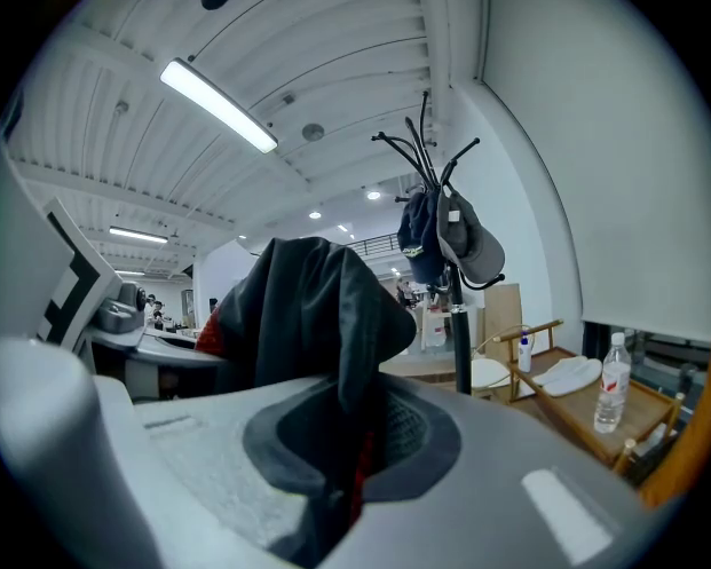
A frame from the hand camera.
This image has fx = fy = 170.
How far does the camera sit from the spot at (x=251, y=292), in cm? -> It's about 10.4 cm away.
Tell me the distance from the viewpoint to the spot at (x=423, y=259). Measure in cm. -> Maybe 49.2 cm.
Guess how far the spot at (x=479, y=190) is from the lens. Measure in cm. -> Its depth is about 119.7 cm.
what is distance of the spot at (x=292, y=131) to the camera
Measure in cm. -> 145.1 cm.
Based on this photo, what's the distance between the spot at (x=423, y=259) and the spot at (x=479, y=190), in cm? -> 134.1 cm
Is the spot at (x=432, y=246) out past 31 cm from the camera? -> yes
